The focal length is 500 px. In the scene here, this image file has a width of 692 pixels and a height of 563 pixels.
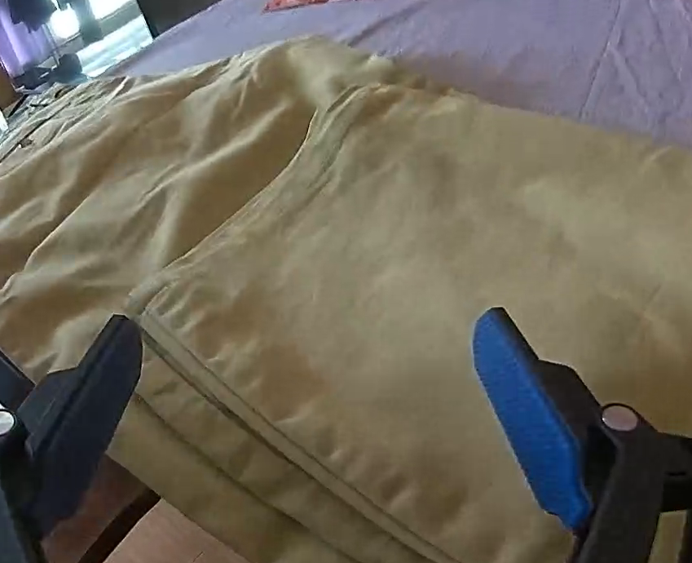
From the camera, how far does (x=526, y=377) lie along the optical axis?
0.09 m

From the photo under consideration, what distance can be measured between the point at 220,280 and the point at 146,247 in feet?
0.19

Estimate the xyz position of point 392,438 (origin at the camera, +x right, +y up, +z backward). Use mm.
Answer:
(14, -48, -148)

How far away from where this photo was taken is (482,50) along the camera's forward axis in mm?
297

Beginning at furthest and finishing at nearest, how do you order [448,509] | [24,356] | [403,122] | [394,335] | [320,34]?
[320,34] > [403,122] > [24,356] > [394,335] > [448,509]

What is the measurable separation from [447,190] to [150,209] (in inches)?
6.31

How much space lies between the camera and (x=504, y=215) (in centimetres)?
19.5

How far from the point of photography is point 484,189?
20.8 cm

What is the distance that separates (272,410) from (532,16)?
1.069 ft

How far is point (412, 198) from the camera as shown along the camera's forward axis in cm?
21.6

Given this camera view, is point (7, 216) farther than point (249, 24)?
No

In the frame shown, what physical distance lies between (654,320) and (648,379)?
2.2 centimetres

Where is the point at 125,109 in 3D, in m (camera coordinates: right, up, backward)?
(-0.160, 0.120, -0.322)

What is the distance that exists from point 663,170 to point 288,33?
1.146ft

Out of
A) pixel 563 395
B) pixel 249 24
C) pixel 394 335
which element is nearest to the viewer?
pixel 563 395

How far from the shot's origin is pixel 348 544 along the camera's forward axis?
12.7 cm

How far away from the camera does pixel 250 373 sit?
0.18 metres

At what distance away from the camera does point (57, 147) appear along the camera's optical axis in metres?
0.31

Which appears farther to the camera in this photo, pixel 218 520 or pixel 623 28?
pixel 623 28

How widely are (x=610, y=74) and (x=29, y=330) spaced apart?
0.34 meters

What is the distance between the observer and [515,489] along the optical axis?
12.5cm

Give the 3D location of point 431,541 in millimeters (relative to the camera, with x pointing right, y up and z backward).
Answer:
(24, -71, -122)

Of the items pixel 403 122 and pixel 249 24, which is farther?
pixel 249 24
